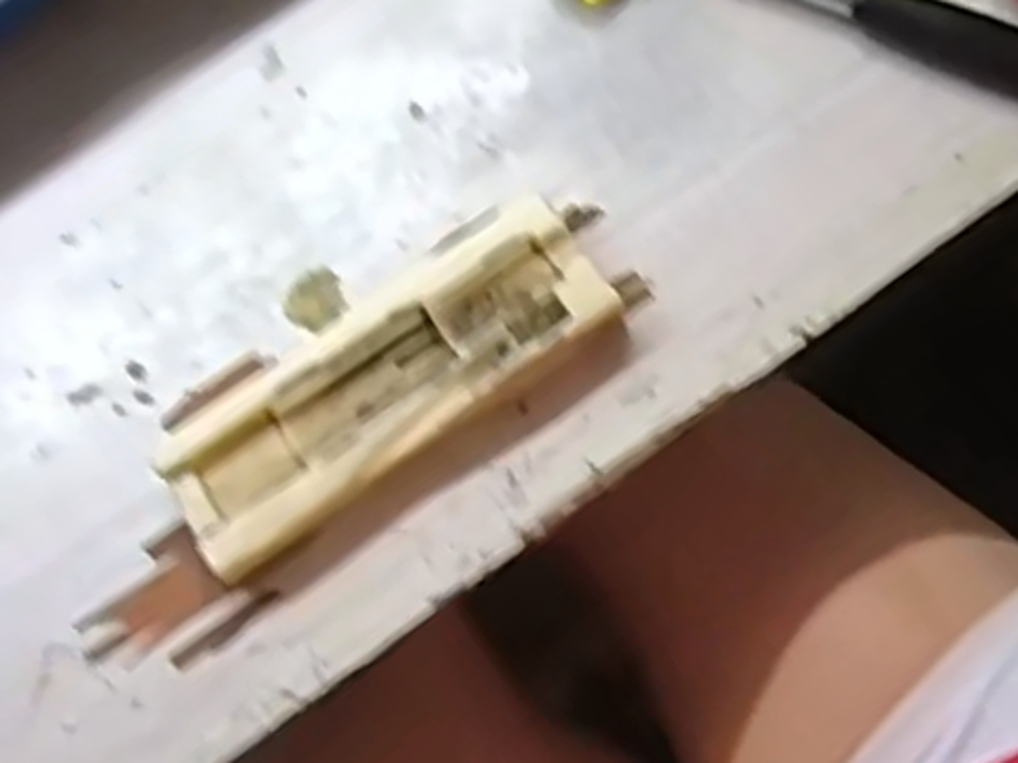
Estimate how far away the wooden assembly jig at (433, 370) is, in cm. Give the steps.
Opposite edges: (177, 498), (596, 210)
True size ≈ 15.4 cm
Apparent size = sqrt((596 - 177)^2 + (498 - 210)^2) = 508 px
Focal length ≈ 1340 px
Depth = focal length * true size / apparent size = 1340 * 15.4 / 508 = 40.6 cm
